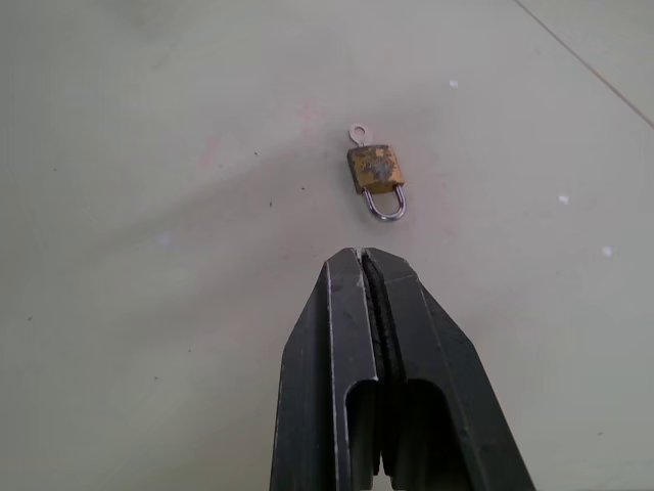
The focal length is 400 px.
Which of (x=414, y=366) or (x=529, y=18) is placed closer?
(x=414, y=366)

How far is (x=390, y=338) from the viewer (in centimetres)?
6.6

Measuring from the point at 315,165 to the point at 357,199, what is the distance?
0.028 meters

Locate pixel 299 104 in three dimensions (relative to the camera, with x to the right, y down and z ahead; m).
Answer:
(-0.012, -0.075, 0.217)

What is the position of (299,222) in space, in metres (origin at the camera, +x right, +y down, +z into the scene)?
(-0.010, -0.010, 0.186)

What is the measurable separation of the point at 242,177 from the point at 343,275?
0.127 m

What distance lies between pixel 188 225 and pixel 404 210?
10.0 centimetres

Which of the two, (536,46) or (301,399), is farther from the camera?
(536,46)

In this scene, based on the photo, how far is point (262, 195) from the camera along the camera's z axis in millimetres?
189

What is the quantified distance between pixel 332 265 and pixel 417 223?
123 mm

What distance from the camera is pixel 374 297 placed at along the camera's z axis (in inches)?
2.95

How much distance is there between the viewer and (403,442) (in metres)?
0.063

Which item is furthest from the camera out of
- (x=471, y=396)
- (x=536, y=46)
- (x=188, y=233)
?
(x=536, y=46)

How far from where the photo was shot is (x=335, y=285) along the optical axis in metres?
0.075

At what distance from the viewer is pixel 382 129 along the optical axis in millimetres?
218

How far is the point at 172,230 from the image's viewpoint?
0.172 metres

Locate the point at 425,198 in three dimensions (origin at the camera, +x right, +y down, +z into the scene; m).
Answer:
(0.052, -0.023, 0.203)

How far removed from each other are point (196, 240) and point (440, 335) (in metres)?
0.130

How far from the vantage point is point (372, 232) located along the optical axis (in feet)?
0.626

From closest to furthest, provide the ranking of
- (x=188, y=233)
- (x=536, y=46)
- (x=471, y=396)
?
(x=471, y=396) < (x=188, y=233) < (x=536, y=46)

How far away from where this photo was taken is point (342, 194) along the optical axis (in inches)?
7.77

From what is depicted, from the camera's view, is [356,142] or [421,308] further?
[356,142]
